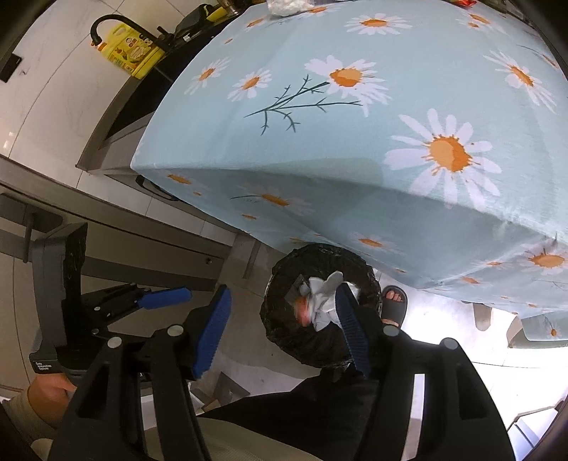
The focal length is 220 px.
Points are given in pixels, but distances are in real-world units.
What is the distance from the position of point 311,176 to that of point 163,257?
2.951ft

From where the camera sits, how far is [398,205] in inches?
3.58

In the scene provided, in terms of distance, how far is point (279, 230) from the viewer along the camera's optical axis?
14.57 inches

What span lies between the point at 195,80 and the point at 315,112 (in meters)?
0.193

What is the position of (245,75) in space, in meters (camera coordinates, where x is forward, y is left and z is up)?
(0.148, 0.031, 0.137)

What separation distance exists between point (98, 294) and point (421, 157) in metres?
0.274

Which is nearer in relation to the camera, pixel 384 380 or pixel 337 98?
pixel 384 380

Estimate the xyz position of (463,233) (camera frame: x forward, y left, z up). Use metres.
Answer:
(0.084, -0.095, 0.001)

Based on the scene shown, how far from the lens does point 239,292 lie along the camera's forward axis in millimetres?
1099

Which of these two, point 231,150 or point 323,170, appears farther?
point 231,150

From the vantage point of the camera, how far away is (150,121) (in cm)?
21.5

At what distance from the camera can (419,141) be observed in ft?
0.249

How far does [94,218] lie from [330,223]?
2.467 ft

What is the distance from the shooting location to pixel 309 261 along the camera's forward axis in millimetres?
476

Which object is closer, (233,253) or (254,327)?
(254,327)

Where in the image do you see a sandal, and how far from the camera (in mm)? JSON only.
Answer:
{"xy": [394, 301], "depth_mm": 765}

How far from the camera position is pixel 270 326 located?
43.0cm

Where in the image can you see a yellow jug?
(131, 53)

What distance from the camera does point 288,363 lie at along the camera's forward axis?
0.906 m
